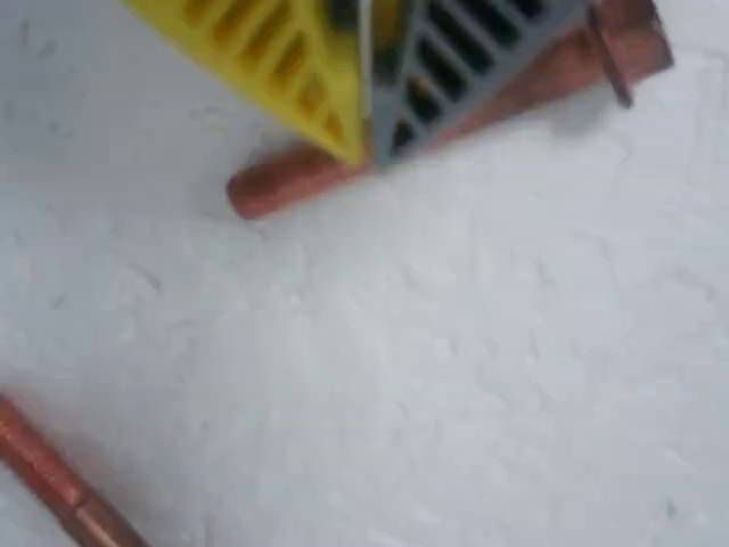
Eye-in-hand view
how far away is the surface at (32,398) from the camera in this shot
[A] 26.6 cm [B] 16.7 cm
[B] 16.7 cm
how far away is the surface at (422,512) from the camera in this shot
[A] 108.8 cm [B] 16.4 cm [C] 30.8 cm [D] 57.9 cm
[B] 16.4 cm
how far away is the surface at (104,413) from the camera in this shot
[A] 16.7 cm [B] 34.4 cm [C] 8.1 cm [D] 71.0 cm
[A] 16.7 cm
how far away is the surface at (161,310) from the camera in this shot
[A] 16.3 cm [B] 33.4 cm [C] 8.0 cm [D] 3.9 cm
[A] 16.3 cm
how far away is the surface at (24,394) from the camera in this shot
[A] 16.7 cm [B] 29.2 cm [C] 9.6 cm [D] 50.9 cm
[A] 16.7 cm
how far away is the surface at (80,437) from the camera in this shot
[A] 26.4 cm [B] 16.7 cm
[B] 16.7 cm
